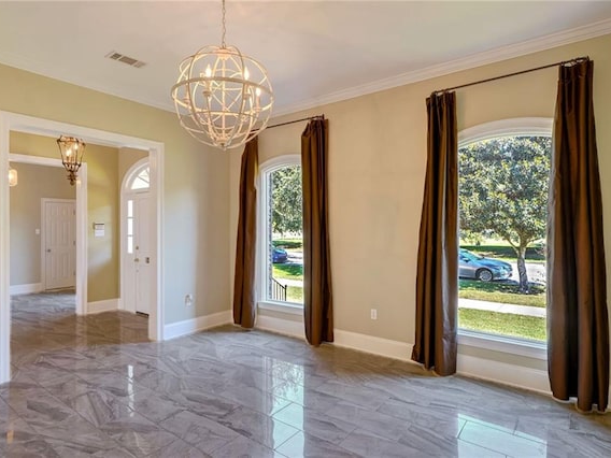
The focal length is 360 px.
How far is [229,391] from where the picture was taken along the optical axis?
127 inches

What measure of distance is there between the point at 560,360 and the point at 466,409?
2.94 ft

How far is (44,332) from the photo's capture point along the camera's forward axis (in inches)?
195

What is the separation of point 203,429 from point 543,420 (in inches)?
101

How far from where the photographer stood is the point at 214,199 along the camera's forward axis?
5.40 m

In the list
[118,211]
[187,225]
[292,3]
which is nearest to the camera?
[292,3]

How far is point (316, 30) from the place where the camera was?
9.89 feet

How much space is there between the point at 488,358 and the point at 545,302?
2.44 ft

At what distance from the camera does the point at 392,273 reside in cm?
411

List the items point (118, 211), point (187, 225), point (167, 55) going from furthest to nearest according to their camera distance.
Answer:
point (118, 211) → point (187, 225) → point (167, 55)

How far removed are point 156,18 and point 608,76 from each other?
3651 millimetres

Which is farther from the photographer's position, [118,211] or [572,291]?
[118,211]

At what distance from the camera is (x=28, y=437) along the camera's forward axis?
8.10ft

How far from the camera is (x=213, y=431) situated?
8.51 ft

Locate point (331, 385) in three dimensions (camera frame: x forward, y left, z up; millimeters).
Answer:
(3385, -244, -1473)

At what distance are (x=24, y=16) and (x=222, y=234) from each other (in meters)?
3.43

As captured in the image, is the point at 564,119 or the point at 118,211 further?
the point at 118,211

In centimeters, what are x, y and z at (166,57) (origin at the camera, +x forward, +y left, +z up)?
(342, 135, 166)

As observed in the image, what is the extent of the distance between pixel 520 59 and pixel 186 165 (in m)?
4.06

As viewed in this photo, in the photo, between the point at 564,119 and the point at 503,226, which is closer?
the point at 564,119

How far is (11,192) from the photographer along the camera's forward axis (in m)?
7.93

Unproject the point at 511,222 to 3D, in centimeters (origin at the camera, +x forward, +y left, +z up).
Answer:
(357, -201, 7)

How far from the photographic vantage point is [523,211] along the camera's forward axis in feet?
11.5
